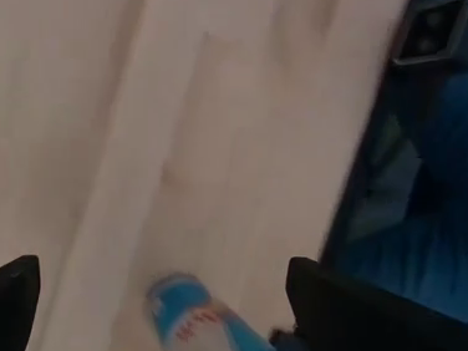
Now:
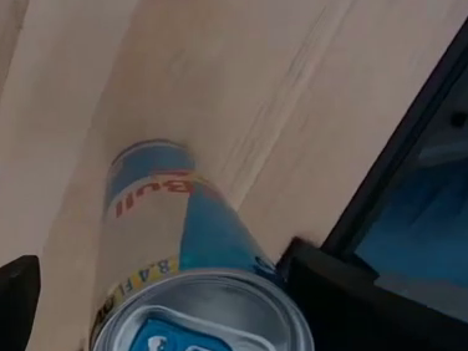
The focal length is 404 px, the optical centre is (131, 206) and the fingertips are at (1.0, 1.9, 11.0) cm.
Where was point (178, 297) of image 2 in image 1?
out of view
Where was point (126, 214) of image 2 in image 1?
[190, 340]
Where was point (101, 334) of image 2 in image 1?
out of view
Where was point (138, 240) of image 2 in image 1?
out of view
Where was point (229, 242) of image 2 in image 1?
[257, 347]
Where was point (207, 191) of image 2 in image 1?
[231, 317]
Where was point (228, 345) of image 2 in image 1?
out of view
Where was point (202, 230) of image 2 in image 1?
[244, 344]
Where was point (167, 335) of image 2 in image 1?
out of view
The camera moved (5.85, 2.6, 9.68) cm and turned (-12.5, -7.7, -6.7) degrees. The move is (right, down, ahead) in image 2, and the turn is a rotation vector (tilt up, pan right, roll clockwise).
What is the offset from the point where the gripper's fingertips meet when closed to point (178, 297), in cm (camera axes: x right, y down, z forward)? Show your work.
Same point in image 1: out of view, so can't triangulate
Depth by eye ≈ 8.9 cm
Right of the camera = (x - centre x) × depth / focal length = (178 - 131) × 8.9 / 404 = 1.0 cm
Down from the camera = (y - centre y) × depth / focal length = (297 - 206) × 8.9 / 404 = 2.0 cm
Offset = (right, down, depth) - fingertips = (1.0, 2.0, 8.9) - (1.0, 1.9, 11.0) = (0.0, 0.1, -2.1) cm
Would closing now pinch that exact spot? yes
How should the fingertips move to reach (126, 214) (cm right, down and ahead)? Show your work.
Same point in image 1: (190, 340)
Lens distortion: small
Corrected for the turn = (190, 340) rotated by (12.5, 7.7, 6.7) degrees = (232, 259)
Parallax in x = 232 - 126 = 106 px
Pixels from centre = 232 - 131 = 101 px
Depth = (focal length × move right - pixels from centre × move ahead) / parallax = (404 × 5.85 - 101 × 9.68) / 106 = (2363.4 - 977.68) / 106 = 1385.72 / 106 = 13.1 cm
Right of the camera = (x - centre x) × depth / focal length = (126 - 131) × 13.1 / 404 = -0.2 cm
Down from the camera = (y - centre y) × depth / focal length = (214 - 206) × 13.1 / 404 = 0.3 cm
Offset = (right, down, depth) - fingertips = (-0.2, 0.3, 13.1) - (1.0, 1.9, 11.0) = (-1.2, -1.6, 2.1) cm
Would closing now pinch that exact spot? no
